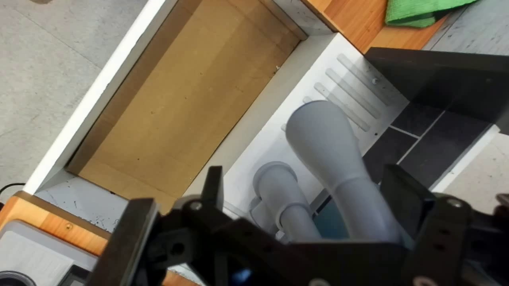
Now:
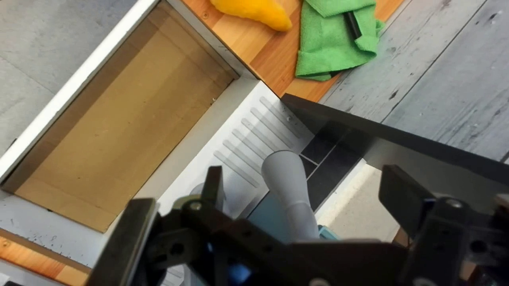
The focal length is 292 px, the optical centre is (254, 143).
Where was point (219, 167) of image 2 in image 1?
on the gripper
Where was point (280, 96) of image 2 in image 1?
[363, 51]
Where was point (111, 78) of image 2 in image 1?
[164, 48]
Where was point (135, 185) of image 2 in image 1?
[195, 167]
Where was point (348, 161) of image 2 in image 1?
[470, 130]
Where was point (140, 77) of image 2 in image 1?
[195, 44]
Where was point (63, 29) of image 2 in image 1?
[123, 15]
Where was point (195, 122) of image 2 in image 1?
[257, 95]
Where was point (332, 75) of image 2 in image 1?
[437, 18]
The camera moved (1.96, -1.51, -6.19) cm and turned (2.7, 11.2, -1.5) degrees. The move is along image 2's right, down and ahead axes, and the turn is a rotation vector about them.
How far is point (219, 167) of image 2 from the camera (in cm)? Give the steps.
Same point in image 1: it moves with the camera, so can't triangulate
Depth by eye ≈ 14.8 cm
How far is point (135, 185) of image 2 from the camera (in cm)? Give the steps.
Same point in image 1: (195, 167)
Lens distortion: small
Corrected for the turn = (195, 167) rotated by (-2.7, -11.2, 1.5) degrees = (131, 180)
Shift in y = 180 - 185 = -5 px, too small to triangulate
Depth by eye ≈ 44.2 cm
